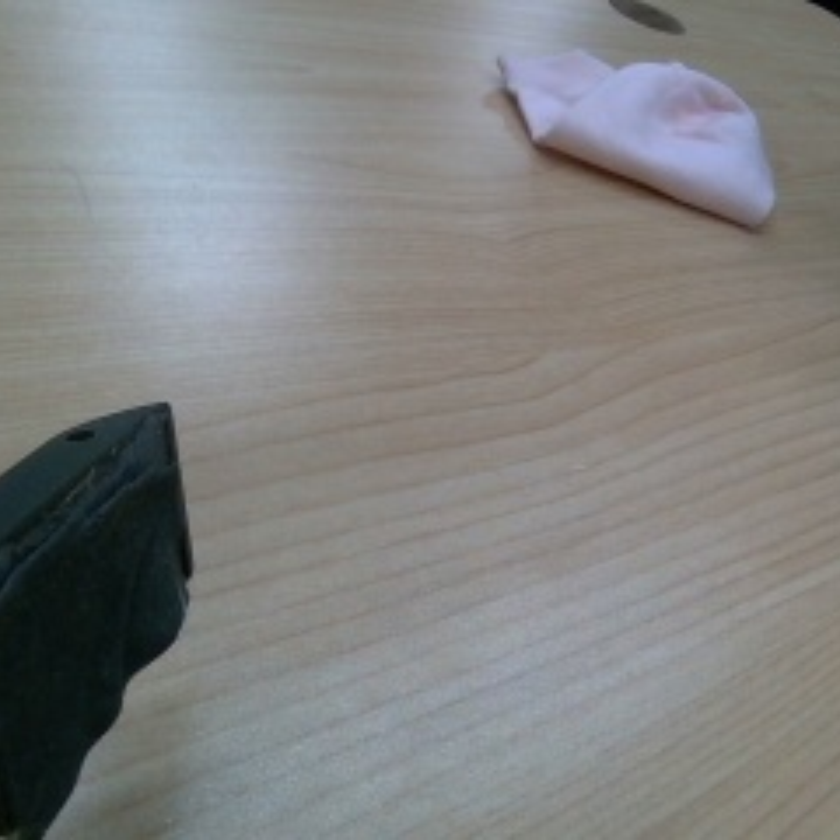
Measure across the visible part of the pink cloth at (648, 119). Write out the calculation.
True span ≈ 11.3 cm
Edges: (500, 61), (767, 167)
Span in pixels = sqrt((767 - 500)^2 + (167 - 61)^2) = 287 px
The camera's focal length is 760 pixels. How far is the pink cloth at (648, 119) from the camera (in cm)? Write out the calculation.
Distance from the camera = focal length * true span / span in pixels = 760 * 11.3 / 287 = 29.9 cm
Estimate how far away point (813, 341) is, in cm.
24.0
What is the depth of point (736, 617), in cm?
15.4
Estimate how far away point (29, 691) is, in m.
0.061
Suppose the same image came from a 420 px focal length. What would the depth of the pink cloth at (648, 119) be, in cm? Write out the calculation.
Distance from the camera = focal length * true span / span in pixels = 420 * 11.3 / 287 = 16.5 cm
